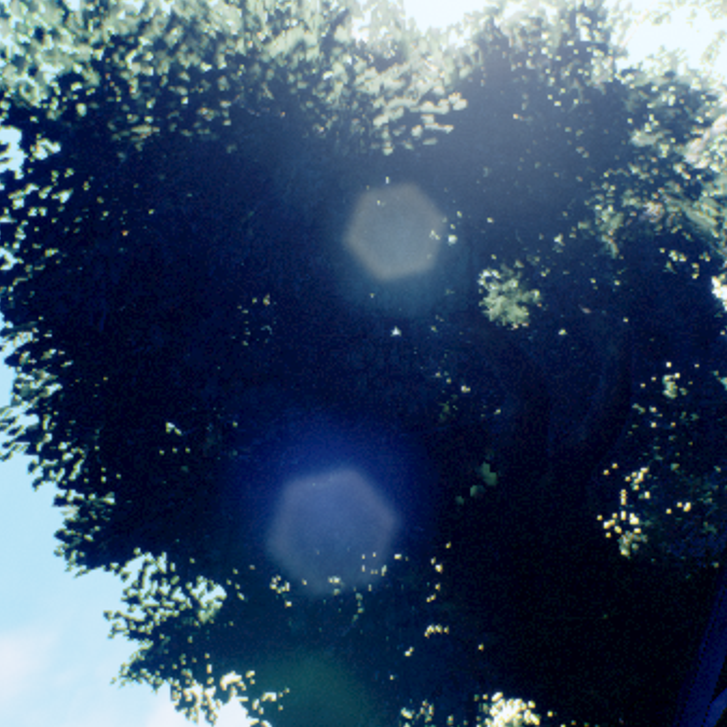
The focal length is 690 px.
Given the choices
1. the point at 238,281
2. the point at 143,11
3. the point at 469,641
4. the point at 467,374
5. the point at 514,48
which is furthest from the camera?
the point at 467,374

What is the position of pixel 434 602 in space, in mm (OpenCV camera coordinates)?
(1931, 6559, 18977)

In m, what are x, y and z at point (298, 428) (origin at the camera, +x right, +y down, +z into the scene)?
(-1.90, 1.86, 20.07)

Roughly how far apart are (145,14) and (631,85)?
1291 centimetres

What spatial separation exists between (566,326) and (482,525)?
8965 mm

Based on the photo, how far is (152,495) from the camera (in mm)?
21974

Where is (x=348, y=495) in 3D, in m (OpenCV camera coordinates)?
(-0.44, 3.64, 19.20)

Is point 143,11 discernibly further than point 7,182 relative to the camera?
Yes

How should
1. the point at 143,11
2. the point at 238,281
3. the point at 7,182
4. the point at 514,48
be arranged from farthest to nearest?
the point at 514,48 > the point at 143,11 > the point at 238,281 > the point at 7,182

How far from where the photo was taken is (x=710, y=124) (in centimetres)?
1729

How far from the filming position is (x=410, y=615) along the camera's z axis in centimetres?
2033

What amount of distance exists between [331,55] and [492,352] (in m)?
8.51

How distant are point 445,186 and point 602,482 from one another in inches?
493

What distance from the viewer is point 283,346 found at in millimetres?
17058

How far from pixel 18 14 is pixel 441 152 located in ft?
35.0

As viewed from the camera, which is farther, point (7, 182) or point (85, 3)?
point (85, 3)

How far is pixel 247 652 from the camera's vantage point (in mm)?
23126

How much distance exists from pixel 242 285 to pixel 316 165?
9.87 feet

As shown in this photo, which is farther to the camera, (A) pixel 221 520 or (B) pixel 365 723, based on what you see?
(A) pixel 221 520

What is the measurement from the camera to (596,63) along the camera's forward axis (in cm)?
1985

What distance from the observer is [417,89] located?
39.0 feet

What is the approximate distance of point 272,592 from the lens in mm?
24222

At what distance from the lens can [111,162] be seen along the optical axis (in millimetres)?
13840
